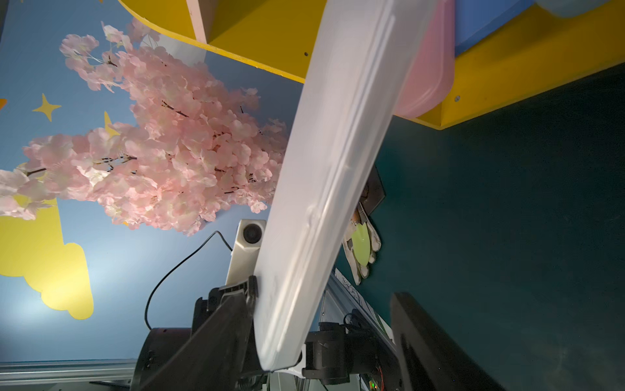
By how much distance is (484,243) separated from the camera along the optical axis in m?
0.30

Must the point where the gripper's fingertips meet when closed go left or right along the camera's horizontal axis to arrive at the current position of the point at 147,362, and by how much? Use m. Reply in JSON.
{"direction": "left", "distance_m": 0.167}

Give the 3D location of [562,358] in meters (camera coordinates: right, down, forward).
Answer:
(0.244, 0.162, 0.215)

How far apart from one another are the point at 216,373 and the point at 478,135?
0.41m

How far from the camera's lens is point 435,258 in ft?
1.19

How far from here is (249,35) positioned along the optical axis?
288 millimetres

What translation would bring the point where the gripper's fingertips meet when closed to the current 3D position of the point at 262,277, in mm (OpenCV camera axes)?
(-37, 13, 64)

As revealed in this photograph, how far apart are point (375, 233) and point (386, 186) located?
10.8 centimetres

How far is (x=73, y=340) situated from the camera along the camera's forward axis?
0.58 metres

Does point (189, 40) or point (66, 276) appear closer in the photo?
point (189, 40)

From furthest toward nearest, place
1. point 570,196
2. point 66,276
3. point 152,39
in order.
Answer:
point 66,276, point 152,39, point 570,196

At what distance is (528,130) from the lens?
27.4cm

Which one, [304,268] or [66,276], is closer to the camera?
[304,268]

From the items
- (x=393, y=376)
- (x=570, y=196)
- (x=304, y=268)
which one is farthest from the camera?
(x=393, y=376)

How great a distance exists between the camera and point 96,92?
0.56 metres

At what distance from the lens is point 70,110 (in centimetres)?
55.2

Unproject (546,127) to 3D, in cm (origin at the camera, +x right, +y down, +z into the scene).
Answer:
(27.6, -6.0, 25.8)

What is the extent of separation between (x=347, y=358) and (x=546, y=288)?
1.067 ft

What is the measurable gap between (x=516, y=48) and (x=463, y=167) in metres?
0.16

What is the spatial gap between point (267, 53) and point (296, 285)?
0.927 feet

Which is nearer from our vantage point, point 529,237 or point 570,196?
point 570,196

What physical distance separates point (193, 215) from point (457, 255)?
0.43 metres

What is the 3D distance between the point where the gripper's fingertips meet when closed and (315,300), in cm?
2.4

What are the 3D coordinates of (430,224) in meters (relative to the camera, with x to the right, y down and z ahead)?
(0.206, 0.068, 0.383)

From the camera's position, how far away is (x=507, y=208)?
0.918ft

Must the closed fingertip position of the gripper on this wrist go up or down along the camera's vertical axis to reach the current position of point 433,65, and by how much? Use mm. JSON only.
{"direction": "up", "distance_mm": 163}

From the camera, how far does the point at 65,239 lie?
22.10 inches
